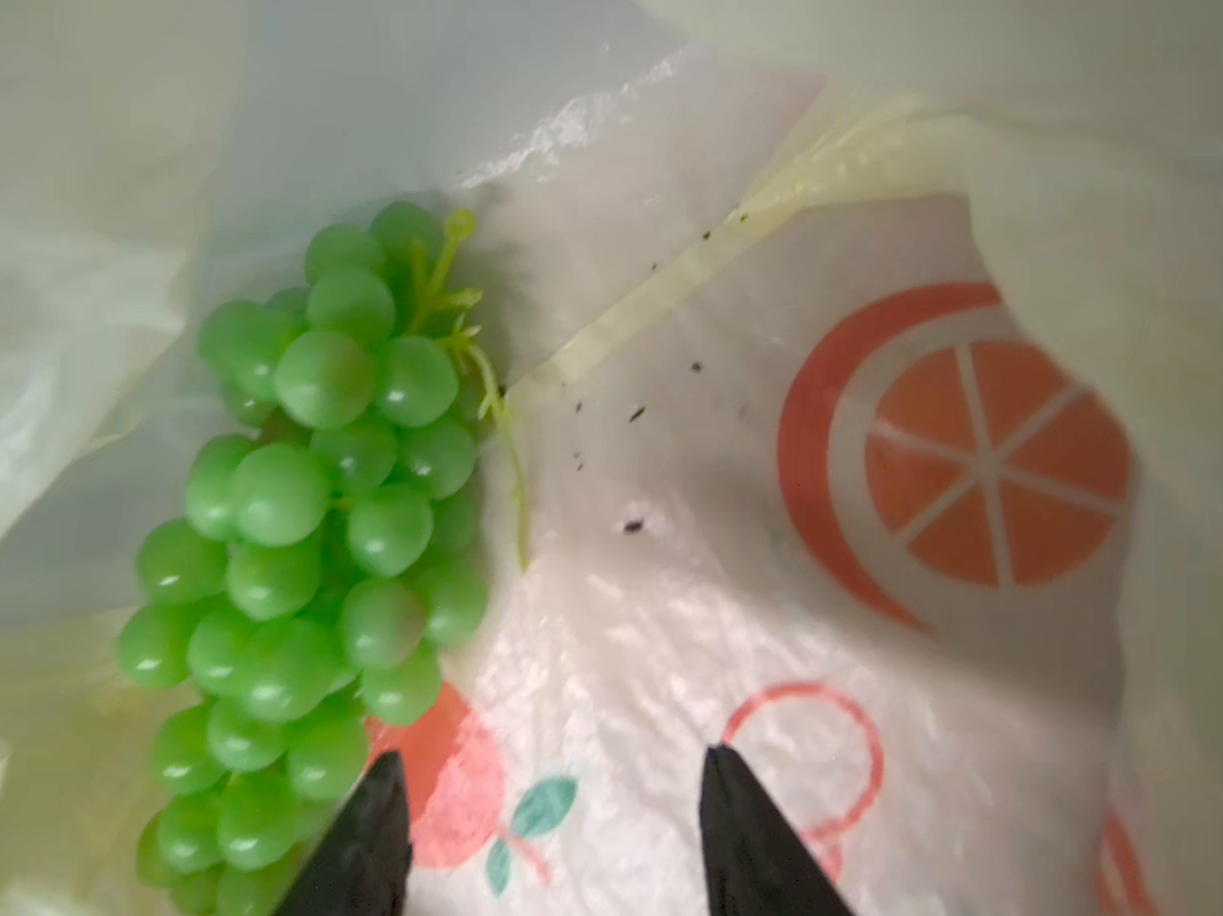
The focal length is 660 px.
**Hey, how wide's the bright green bumpy fruit @ (324, 372) (centimetres)? Roughly is fine.**
2cm

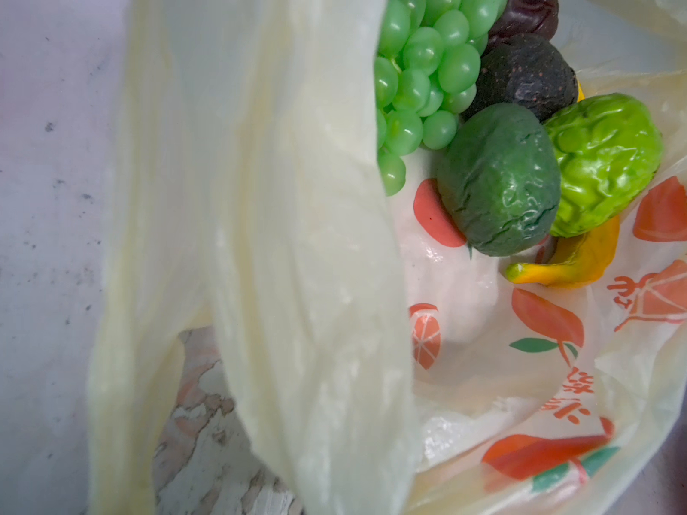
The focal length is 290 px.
**Hey, how wide's the green round fruit @ (605, 134) (centimetres)? Roughly is fine.**
5cm

